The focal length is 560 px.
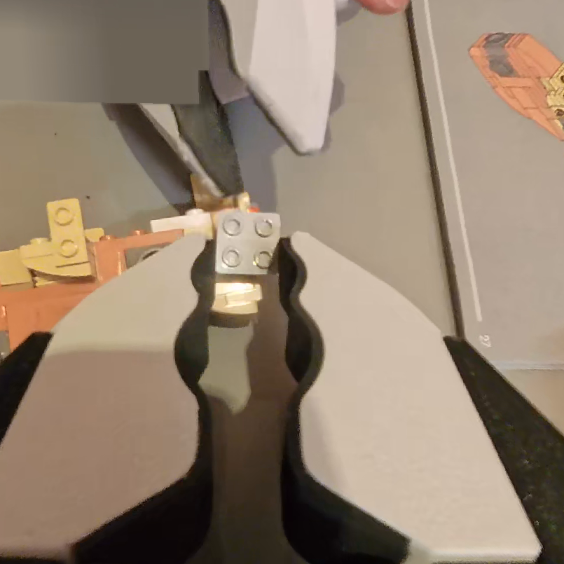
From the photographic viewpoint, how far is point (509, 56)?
215 millimetres

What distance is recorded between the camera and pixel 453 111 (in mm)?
203

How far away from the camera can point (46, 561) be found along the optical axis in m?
0.061

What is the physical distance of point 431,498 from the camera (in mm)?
70

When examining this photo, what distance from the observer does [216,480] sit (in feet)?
0.492

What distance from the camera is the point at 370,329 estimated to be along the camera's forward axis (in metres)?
0.098

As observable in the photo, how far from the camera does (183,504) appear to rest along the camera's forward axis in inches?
2.73

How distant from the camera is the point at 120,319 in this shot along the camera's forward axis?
0.096 metres

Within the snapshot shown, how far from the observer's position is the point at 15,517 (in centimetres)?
6.4

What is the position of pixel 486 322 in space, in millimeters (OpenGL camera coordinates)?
(60, -12, -171)
